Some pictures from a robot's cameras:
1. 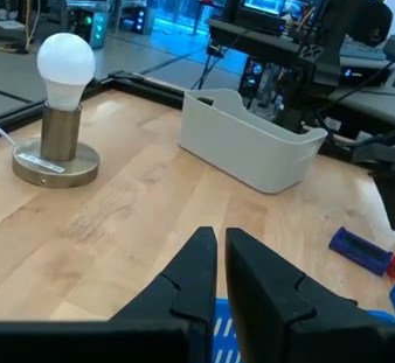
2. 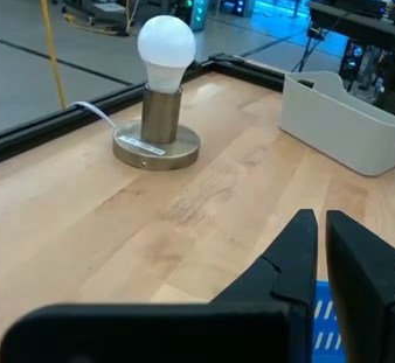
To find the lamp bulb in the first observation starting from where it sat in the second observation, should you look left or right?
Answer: left
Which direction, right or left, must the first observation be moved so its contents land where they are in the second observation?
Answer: right
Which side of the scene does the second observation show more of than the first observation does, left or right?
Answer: left
